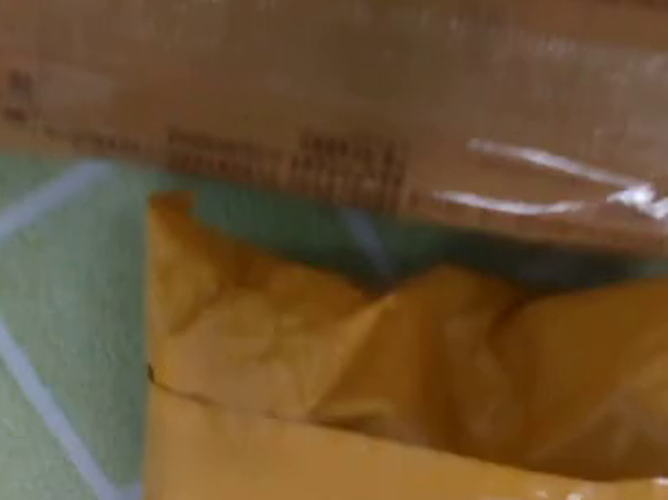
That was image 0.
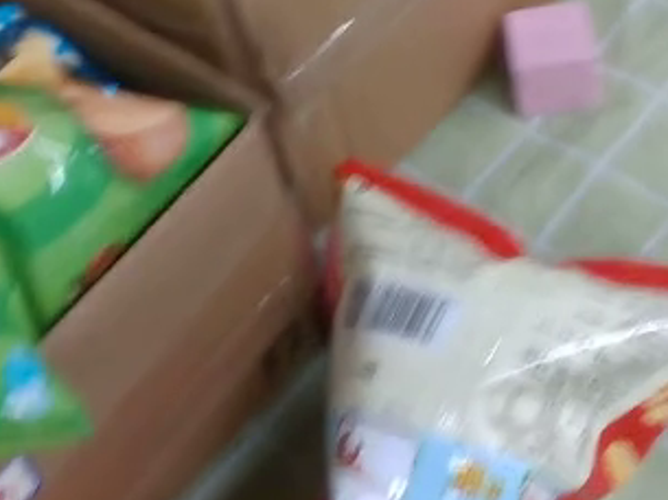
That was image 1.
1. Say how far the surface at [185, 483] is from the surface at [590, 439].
around 17.1 cm
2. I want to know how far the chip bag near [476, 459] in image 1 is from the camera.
around 43.9 cm
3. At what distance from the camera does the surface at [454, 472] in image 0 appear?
around 14.1 cm
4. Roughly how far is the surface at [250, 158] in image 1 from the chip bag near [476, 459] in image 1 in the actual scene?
around 12.7 cm
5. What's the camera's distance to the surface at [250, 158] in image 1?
around 45.4 cm
